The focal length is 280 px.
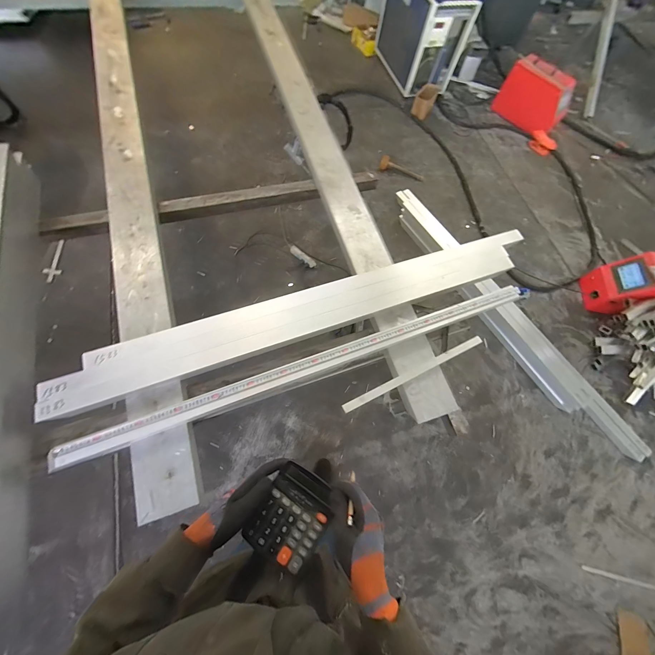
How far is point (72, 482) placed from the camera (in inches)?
43.57

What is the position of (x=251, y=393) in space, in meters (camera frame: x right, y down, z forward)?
(-0.216, 0.187, 0.785)

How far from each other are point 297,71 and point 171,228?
1.04 meters

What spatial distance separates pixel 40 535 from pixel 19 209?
1181 millimetres

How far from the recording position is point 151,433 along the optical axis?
0.73m

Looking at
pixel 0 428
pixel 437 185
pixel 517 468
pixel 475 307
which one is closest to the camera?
pixel 0 428

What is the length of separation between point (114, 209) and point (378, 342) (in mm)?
1009

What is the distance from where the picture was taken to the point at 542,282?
1776 millimetres

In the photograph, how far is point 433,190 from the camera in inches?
77.83

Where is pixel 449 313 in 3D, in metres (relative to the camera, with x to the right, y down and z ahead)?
(0.402, -0.046, 0.906)

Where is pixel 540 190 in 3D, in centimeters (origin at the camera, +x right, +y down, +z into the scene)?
(159.8, -102.8, 206.2)

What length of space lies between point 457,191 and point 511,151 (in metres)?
0.68

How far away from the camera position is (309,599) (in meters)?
0.43

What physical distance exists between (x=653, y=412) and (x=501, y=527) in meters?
1.09

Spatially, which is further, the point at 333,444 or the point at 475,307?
the point at 333,444

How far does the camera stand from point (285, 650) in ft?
0.80

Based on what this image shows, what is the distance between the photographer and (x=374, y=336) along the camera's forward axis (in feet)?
2.82

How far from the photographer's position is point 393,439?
53.59 inches

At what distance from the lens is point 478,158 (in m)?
2.12

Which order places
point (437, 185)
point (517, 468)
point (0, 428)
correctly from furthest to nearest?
point (437, 185) > point (517, 468) > point (0, 428)

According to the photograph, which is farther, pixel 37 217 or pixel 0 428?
pixel 37 217

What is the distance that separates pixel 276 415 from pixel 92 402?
2.509ft
